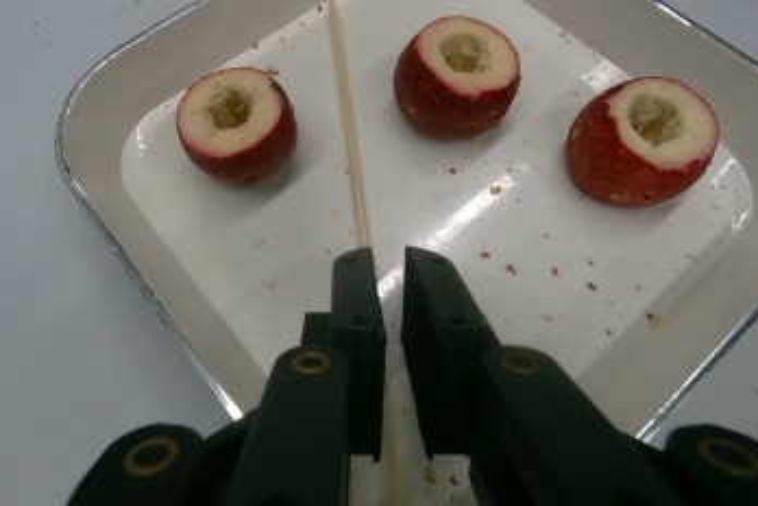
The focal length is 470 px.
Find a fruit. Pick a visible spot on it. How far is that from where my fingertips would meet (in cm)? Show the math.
Where the fingertips would meet: pixel (380, 293), depth ≈ 11.4 cm
Fruit: pixel (643, 136), depth ≈ 11.7 cm
Ahead = object depth − fingertip depth = 11.7 − 11.4 = 0.3 cm
Right of the fingertips ≈ 6.6 cm
Down from the fingertips ≈ -3.9 cm
Total distance = √(ahead² + right² + down²) = √(0.3² + 6.6² + (-3.9)²) = 7.7 cm
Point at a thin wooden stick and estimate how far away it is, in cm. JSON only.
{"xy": [364, 238], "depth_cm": 12.0}
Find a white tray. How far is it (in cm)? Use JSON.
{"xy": [617, 288], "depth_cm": 11.5}
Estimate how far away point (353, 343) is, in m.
0.07
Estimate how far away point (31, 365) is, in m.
0.11
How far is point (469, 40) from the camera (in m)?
0.12
